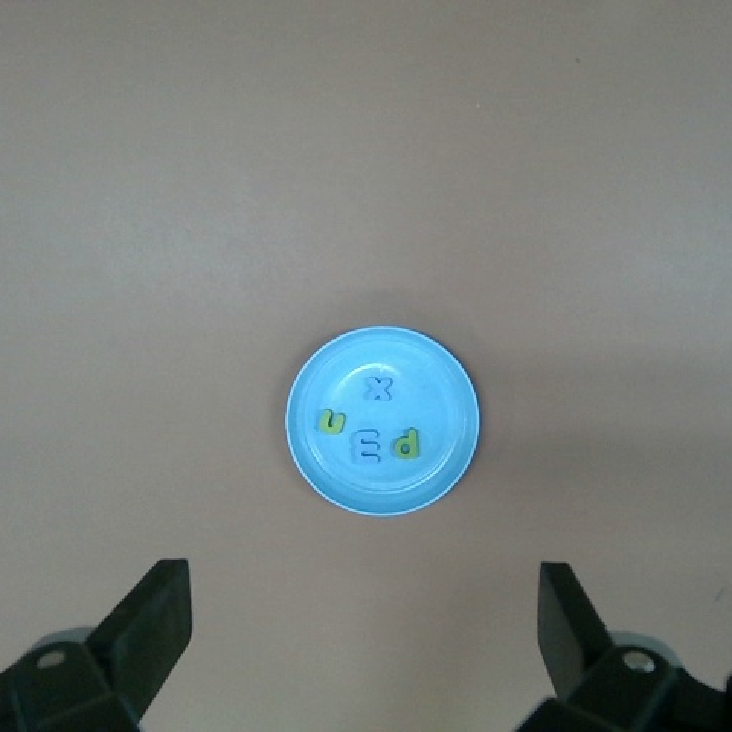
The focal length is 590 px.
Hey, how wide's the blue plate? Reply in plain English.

I'd estimate 199 millimetres.

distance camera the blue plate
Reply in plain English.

Maybe 630 millimetres.

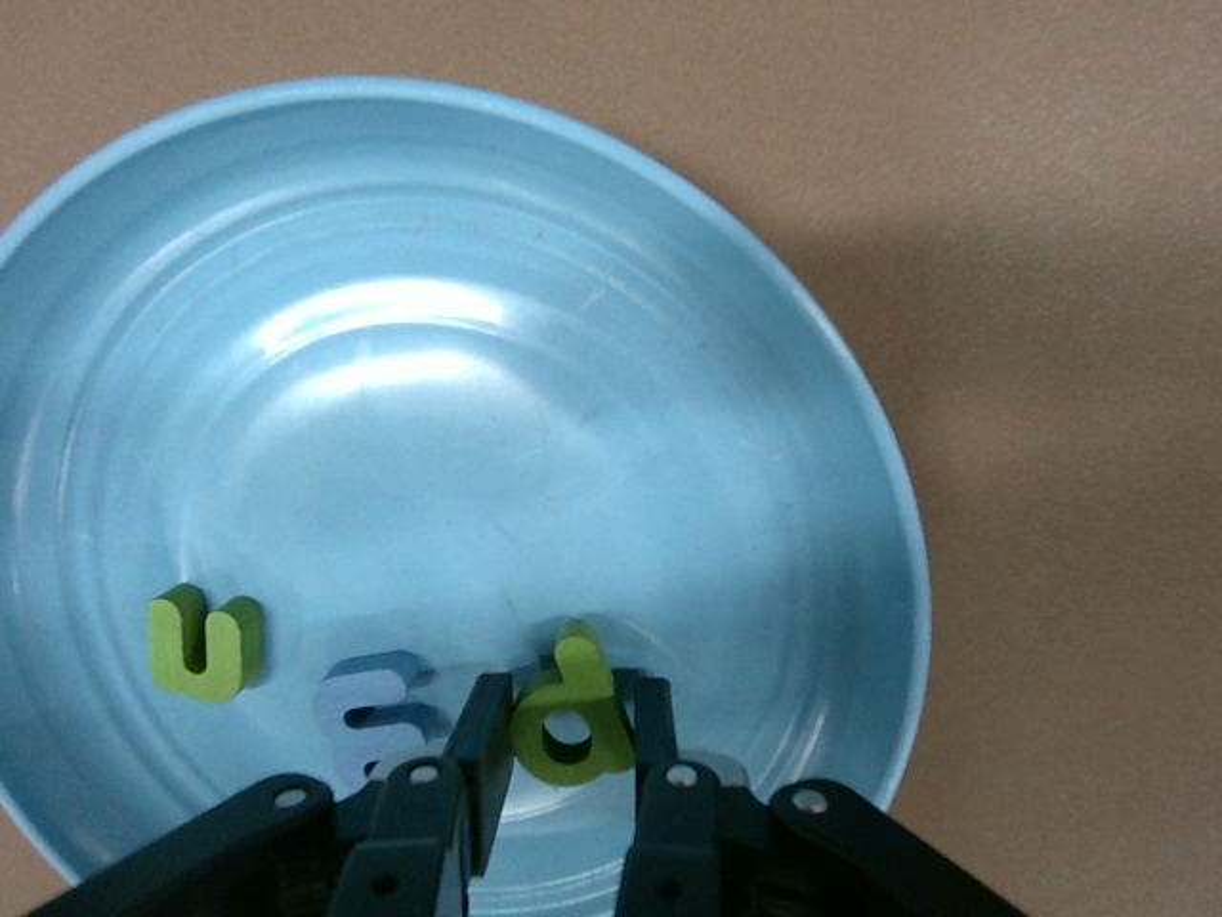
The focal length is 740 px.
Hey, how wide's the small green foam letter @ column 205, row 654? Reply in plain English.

I'd estimate 24 millimetres.

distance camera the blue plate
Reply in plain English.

Maybe 151 millimetres.

